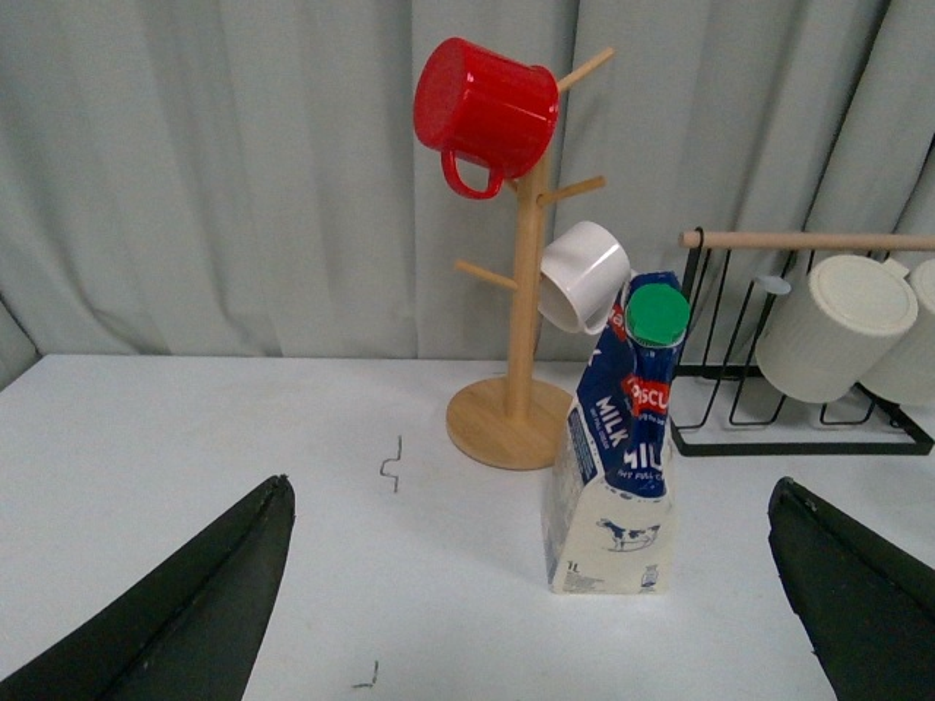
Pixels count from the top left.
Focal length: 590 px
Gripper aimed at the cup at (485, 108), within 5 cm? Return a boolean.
true

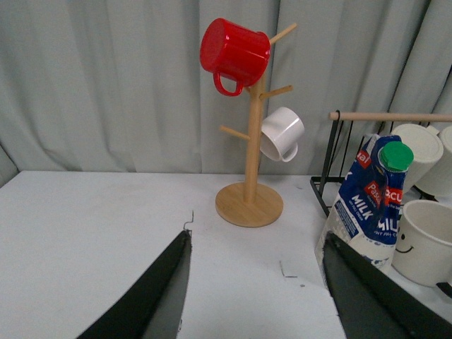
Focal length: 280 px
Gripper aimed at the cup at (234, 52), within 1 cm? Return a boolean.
false

